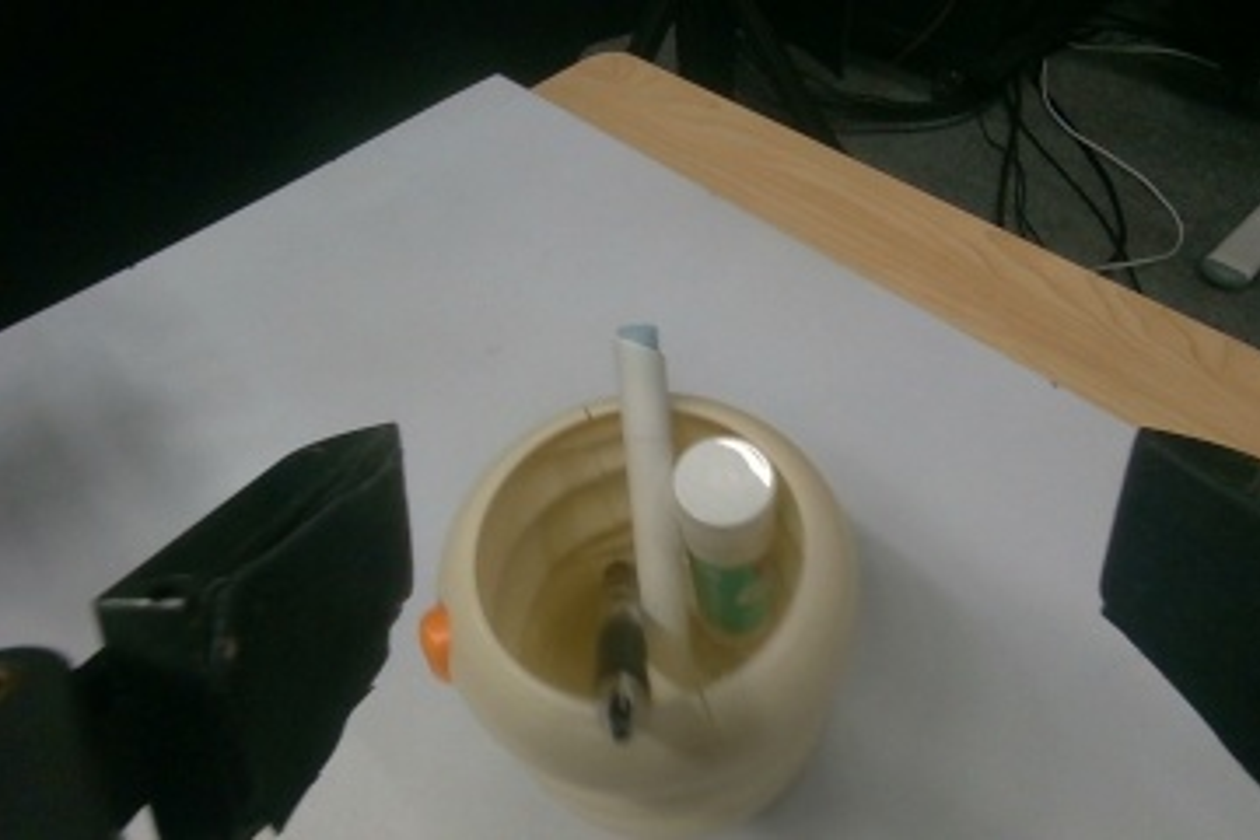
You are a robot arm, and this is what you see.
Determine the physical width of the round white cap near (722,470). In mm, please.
24 mm
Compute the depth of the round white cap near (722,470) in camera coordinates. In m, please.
0.189 m
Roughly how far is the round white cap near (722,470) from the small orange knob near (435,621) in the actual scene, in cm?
7.6 cm
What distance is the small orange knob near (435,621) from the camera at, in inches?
7.0 in
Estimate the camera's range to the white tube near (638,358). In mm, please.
187 mm
